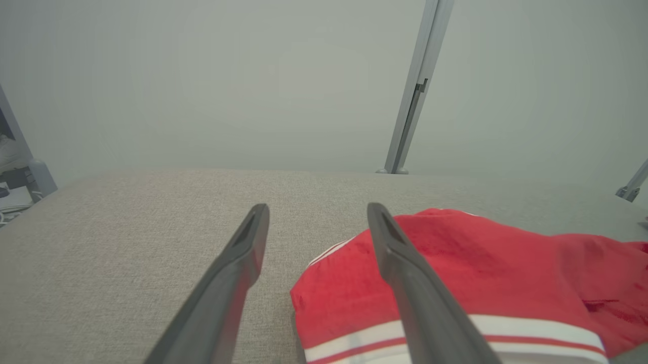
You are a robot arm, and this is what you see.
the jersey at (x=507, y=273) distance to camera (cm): 14.6
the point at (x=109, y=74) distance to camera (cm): 54.7
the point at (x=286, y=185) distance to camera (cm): 37.1
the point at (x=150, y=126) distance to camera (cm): 62.0
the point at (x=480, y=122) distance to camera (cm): 73.1
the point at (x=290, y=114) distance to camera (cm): 65.0
